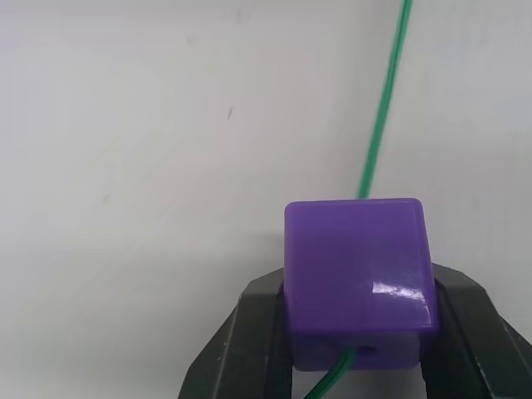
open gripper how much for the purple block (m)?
0.029
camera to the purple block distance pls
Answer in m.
0.075
